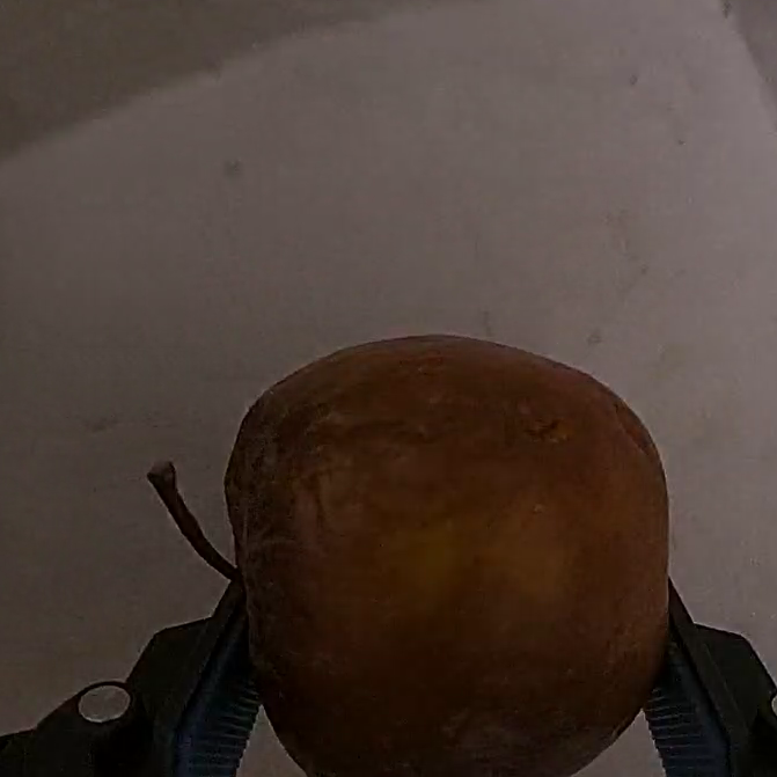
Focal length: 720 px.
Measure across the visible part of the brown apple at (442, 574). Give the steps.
Actual size: about 5.3 cm
Edges: (245, 602), (668, 543)
Size in the image = sqrt((668 - 245)^2 + (602 - 543)^2) = 427 px
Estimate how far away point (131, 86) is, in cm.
12.7
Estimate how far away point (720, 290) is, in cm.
14.1
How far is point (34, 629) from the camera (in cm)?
13.4
